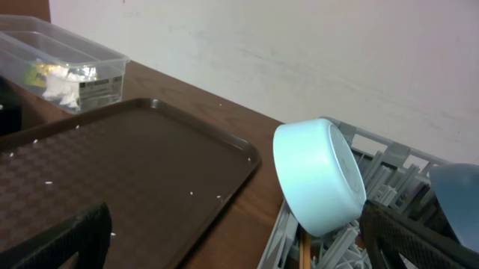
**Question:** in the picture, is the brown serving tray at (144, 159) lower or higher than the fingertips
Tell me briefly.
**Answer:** In the picture, the brown serving tray at (144, 159) appears higher than the fingertips.

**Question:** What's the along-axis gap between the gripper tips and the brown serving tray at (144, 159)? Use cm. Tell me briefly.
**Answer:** The brown serving tray: 25.2 cm.

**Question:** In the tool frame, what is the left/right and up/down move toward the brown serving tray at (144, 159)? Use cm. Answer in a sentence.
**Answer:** Move 14.6 cm to the left and 12.2 cm down.

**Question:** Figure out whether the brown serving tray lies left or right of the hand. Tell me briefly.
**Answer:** left

